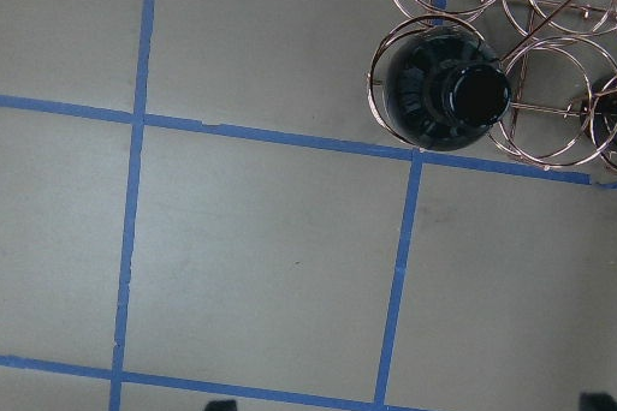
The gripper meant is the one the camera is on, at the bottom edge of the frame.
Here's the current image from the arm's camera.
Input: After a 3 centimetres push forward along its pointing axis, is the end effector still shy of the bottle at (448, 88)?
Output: Yes.
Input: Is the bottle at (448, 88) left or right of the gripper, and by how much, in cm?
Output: The off-center distance of the bottle at (448, 88) from the gripper centerline is 2.3 centimetres right.
